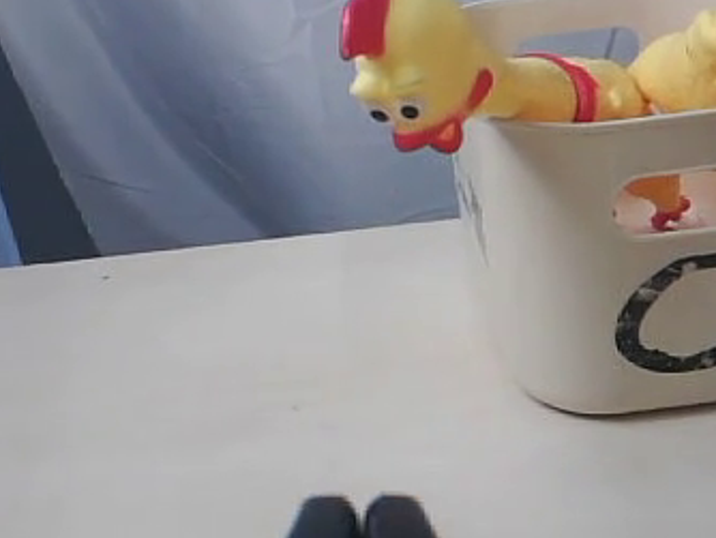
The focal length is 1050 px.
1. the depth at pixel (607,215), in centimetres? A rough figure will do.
42 centimetres.
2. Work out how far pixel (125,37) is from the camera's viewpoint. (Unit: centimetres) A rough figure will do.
89 centimetres.
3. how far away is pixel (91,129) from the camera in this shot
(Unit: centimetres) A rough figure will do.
96 centimetres.
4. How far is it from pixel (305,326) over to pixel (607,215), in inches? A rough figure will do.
9 inches.
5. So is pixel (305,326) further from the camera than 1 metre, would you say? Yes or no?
No.
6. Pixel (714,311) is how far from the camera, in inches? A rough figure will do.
18 inches.
